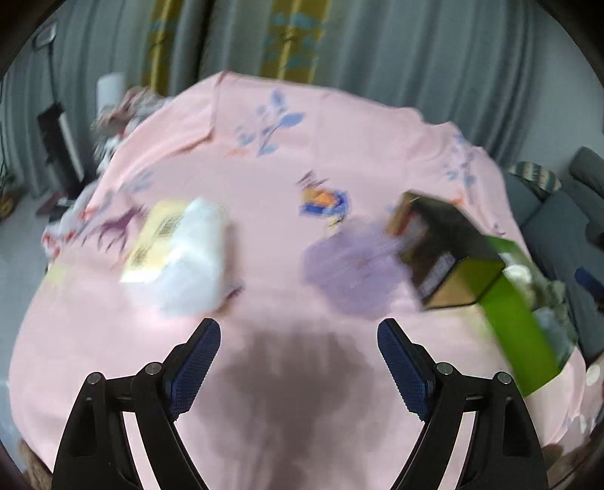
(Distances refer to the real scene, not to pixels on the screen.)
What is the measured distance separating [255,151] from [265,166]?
0.291 feet

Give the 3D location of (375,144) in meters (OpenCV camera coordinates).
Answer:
(0.198, -0.300, 0.534)

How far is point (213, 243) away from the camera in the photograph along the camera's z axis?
20.0 cm

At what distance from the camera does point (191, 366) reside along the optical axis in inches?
3.01

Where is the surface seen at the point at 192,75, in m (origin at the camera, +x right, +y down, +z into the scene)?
(-0.466, -0.801, 0.704)

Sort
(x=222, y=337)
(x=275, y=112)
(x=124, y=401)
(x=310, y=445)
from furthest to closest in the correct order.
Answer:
1. (x=275, y=112)
2. (x=222, y=337)
3. (x=310, y=445)
4. (x=124, y=401)

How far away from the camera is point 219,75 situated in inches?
18.18

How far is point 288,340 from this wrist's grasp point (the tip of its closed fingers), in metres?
0.085

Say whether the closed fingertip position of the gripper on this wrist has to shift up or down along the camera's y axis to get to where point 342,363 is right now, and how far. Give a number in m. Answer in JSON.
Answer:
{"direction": "down", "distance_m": 0.061}

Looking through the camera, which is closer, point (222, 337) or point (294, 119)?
point (222, 337)

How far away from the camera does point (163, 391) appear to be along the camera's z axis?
6.1cm

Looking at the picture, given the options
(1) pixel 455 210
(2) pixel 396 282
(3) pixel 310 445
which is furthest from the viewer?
(1) pixel 455 210

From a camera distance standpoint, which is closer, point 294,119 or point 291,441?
point 291,441

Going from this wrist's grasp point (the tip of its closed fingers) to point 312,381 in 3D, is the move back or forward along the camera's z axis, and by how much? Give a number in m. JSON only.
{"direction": "forward", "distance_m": 0.048}

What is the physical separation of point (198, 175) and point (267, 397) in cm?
39.2

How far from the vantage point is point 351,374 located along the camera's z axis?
0.618ft

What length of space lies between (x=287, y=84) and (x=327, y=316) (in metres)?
0.588

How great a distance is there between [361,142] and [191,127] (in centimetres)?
43.7

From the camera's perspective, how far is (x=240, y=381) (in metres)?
0.168

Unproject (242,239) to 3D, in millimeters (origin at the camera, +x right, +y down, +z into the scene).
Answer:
(-73, -25, 294)

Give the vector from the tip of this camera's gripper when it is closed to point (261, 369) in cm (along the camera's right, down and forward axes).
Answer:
(-3.2, 5.8, 4.9)

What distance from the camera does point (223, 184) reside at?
0.381 meters

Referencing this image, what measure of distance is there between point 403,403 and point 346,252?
0.171m

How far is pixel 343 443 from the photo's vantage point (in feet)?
0.458

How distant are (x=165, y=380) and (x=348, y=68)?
1.096 m

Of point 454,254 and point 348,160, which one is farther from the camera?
point 348,160

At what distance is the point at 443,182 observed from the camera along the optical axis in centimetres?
55.3
